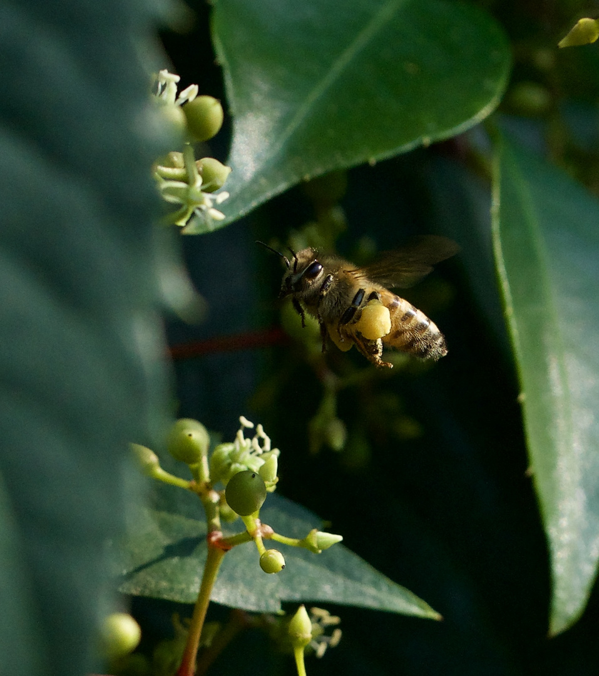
Input: The honey bee at (368, 298) — how long is it?
Output: 1.3 centimetres, roughly.
Input: Could you estimate how far the honey bee at (368, 298) is from the camera?
Output: Depth: 10.1 centimetres.
Input: What distance separates the small green fruit at (188, 440) from the camera?
Output: Somewhere near 8.6 centimetres.
